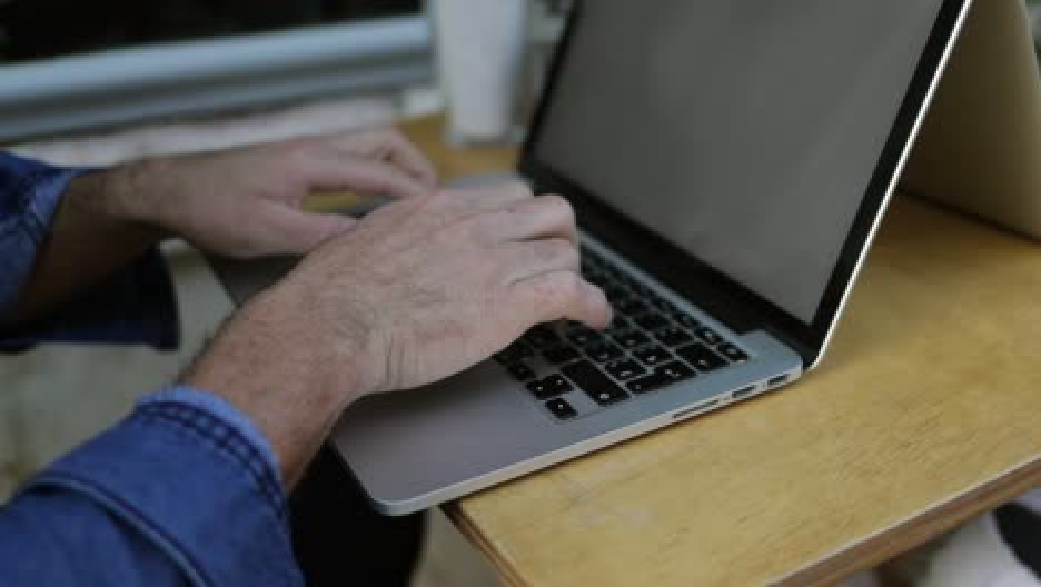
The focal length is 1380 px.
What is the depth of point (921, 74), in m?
0.60
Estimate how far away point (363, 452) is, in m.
0.57
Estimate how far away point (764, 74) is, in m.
0.69
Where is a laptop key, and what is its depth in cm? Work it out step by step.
Location: (595, 383)
Endpoints: (568, 365), (626, 399)
Apparent size = √((626 − 568)² + (399 − 365)²) = 67 px
Physical size ≈ 2.9 cm
Depth = focal length × physical size / apparent size = 1380 × 2.9 / 67 = 59.7 cm
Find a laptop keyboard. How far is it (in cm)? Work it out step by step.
Location: (617, 350)
Endpoints: (506, 367), (735, 343)
Apparent size = √((735 − 506)² + (367 − 343)²) = 230 px
Physical size ≈ 10.6 cm
Depth = focal length × physical size / apparent size = 1380 × 10.6 / 230 = 63.6 cm
